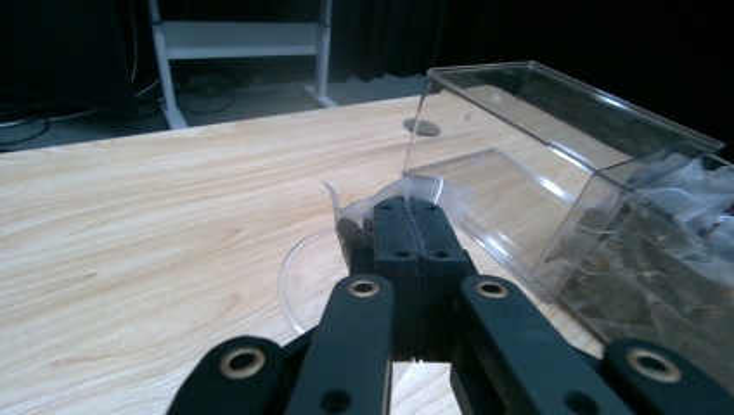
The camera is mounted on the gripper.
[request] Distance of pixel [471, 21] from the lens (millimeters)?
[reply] About 1292 mm
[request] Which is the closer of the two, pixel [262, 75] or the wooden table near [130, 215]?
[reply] The wooden table near [130, 215]
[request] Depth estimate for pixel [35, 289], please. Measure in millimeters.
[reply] About 228 mm
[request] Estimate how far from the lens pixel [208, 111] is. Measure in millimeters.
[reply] About 1667 mm
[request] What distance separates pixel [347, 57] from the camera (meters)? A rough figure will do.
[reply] About 2.12 m
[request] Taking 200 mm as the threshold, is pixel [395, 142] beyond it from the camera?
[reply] Yes
